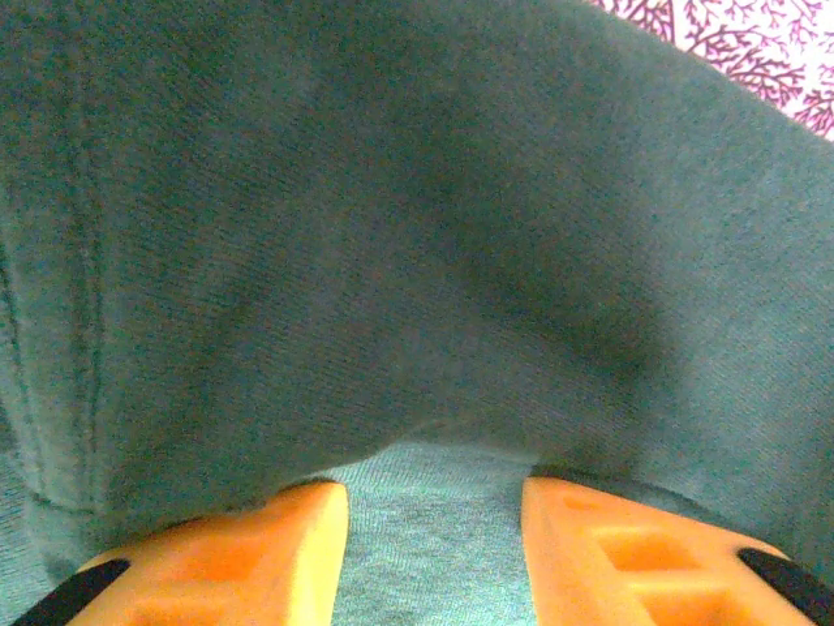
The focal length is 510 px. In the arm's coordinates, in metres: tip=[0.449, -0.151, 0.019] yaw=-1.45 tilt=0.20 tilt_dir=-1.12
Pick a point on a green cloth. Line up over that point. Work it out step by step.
Green cloth: pixel (314, 235)
Going straight down, the gripper lands at: (430, 498)
Error right in the image ≈ -0.016 m
Error up in the image ≈ 0.052 m
Image right, in the arm's axes = (cos(yaw), sin(yaw)) = (cos(-1.45), sin(-1.45)) = (0.121, -0.993)
Image up, in the arm's axes = (-sin(yaw), cos(yaw)) = (0.993, 0.121)
Move = error right × image right + error up × image up = -0.016 × (0.121, -0.993) + 0.052 × (0.993, 0.121) = (0.050, 0.022) m
Goal = tip + move = (0.449, -0.151) + (0.050, 0.022) = (0.499, -0.129) m
Distance to move = √(0.050² + 0.022²) = 0.055 m
Lined up before moving (within 0.02 m)? 0.055 ≥ 0.02, so no
